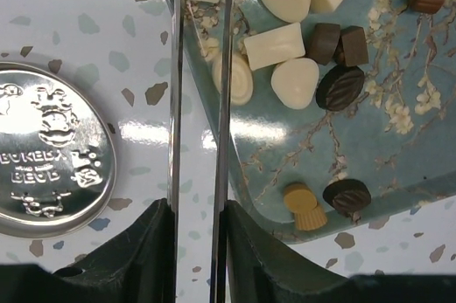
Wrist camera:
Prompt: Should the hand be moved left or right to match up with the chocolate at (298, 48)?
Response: Right

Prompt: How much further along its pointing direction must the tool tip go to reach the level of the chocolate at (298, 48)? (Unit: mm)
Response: 116mm

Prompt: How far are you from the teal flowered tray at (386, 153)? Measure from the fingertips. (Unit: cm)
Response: 19.5cm

